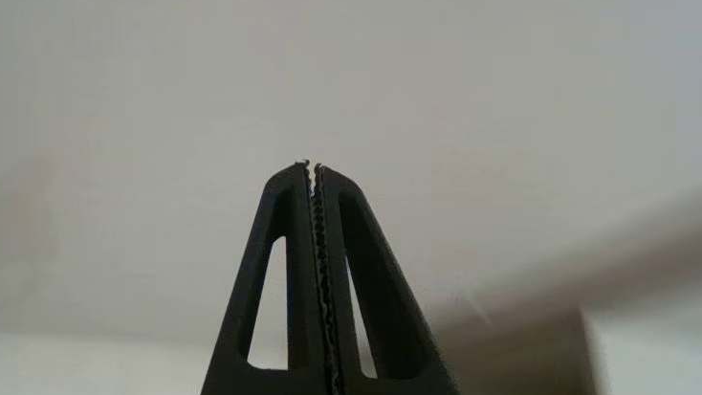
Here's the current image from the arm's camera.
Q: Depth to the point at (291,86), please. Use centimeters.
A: 35.7 centimeters.
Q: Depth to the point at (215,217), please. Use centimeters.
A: 50.8 centimeters.
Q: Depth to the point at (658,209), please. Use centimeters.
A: 52.8 centimeters.
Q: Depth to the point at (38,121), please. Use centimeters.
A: 36.8 centimeters.
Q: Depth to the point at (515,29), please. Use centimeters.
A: 32.4 centimeters.
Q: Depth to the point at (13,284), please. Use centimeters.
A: 61.4 centimeters.
